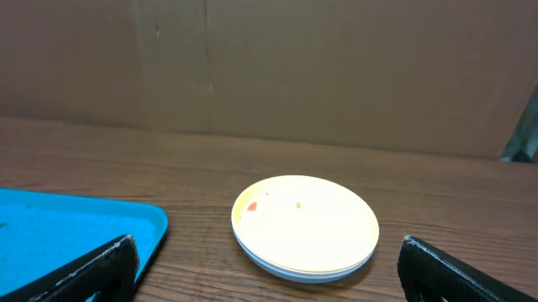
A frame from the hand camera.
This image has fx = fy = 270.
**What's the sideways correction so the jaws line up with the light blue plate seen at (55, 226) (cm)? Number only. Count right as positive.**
-26.9

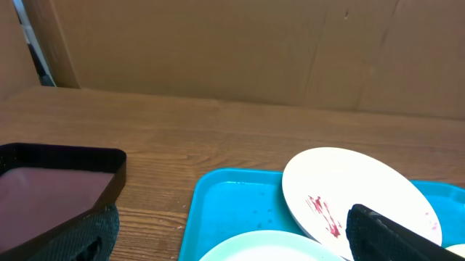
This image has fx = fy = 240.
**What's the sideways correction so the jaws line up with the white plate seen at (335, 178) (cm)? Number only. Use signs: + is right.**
15.3

